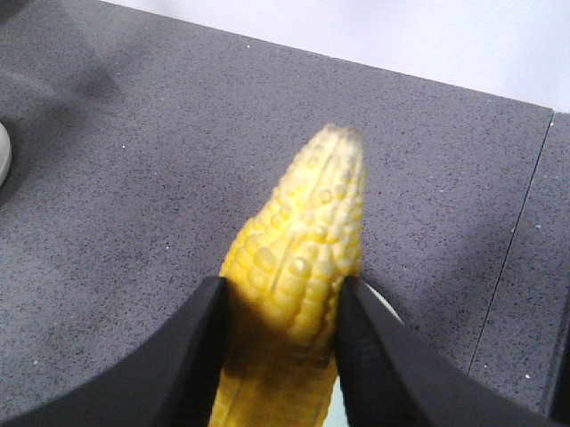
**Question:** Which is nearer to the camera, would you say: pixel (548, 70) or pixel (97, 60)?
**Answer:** pixel (548, 70)

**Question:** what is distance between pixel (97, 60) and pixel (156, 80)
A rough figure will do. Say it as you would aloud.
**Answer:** twelve centimetres

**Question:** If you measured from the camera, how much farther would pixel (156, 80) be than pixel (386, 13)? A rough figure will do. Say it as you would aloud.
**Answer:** twelve centimetres

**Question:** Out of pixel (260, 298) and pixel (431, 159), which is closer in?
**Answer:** pixel (260, 298)

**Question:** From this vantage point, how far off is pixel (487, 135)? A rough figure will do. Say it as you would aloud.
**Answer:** forty-nine centimetres

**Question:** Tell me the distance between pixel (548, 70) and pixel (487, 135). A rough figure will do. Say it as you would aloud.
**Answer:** nine centimetres

